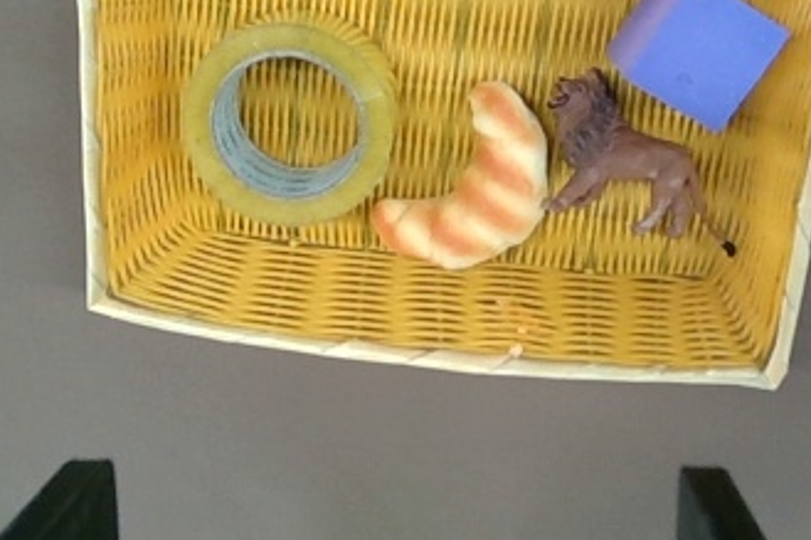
Operator: To turn away from the tape, should the wrist camera pan left or right?
a) right b) left
Robot: a
Operator: Turning the photo upside down by spinning it 180 degrees, on which side would the tape appear, left or right?
a) left b) right
Robot: b
